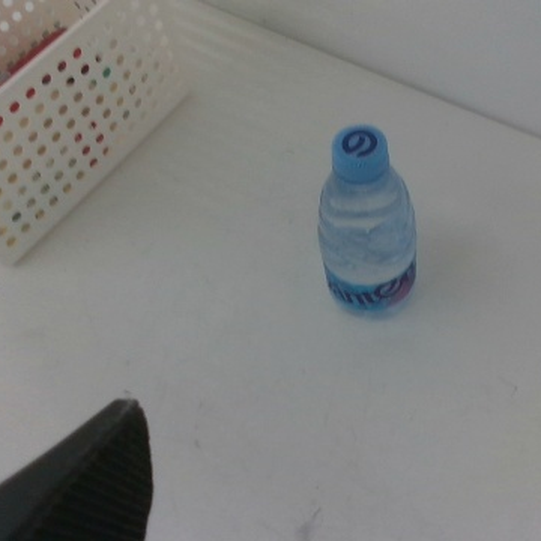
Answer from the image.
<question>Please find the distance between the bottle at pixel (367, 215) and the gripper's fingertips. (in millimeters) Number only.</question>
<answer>292</answer>
